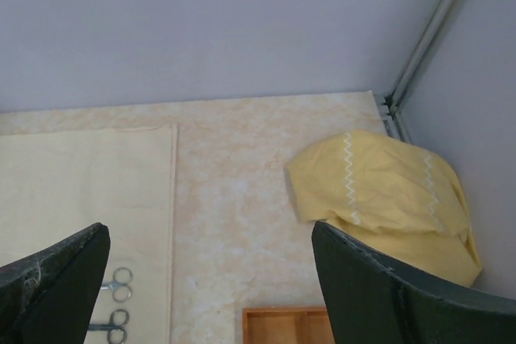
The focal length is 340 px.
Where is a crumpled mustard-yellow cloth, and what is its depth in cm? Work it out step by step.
Position in the image: (381, 194)
Endpoints: (293, 157), (471, 229)
Size in the image = √((471 − 293)² + (229 − 157)²) = 192 px
Physical size ≈ 30.9 cm
Distance = focal length × physical size ÷ size in the image = 340 × 30.9 ÷ 192 = 54.7 cm
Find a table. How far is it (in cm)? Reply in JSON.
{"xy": [232, 186], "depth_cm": 63.5}
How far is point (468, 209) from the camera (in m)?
0.552
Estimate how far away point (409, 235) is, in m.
0.543
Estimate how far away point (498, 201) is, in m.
0.491
